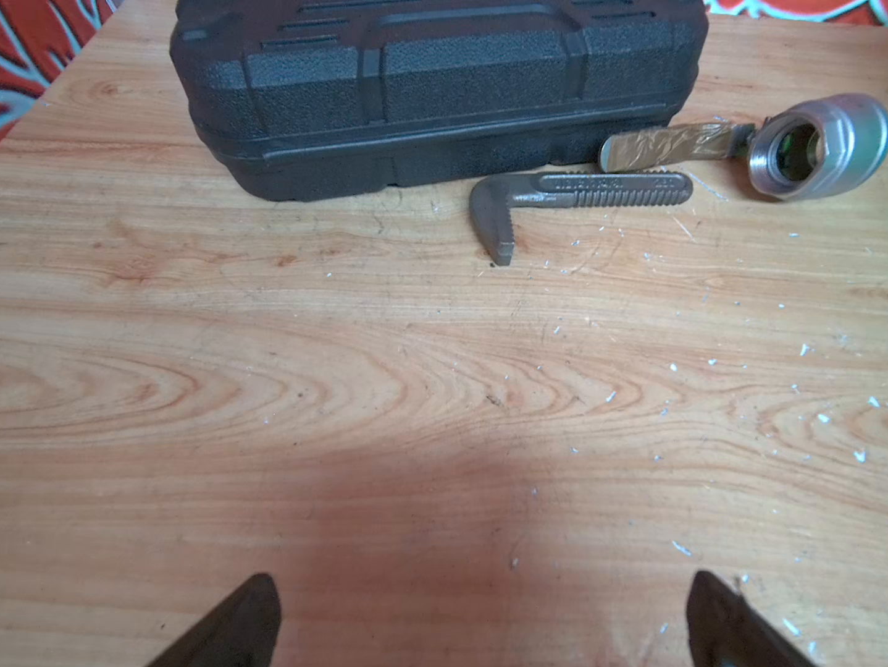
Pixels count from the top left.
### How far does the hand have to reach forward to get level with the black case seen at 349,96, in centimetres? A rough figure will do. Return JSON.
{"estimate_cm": 14}

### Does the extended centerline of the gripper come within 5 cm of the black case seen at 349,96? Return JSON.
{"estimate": false}

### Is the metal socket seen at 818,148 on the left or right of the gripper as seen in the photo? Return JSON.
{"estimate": "right"}

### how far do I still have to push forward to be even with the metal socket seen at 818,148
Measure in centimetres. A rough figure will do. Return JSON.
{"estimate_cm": 17}

